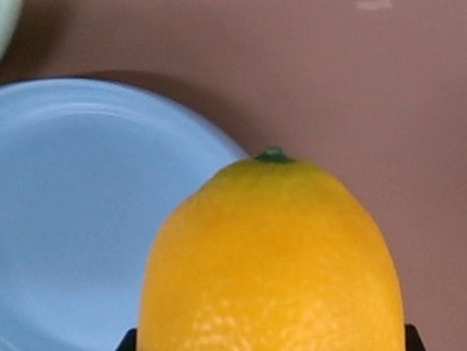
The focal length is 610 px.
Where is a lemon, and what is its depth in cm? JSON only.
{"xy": [271, 343], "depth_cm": 11.7}
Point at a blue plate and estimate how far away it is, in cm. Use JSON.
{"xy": [22, 213], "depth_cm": 29.6}
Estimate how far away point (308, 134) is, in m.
0.29
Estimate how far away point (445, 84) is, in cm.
28.6
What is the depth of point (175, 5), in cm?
27.4
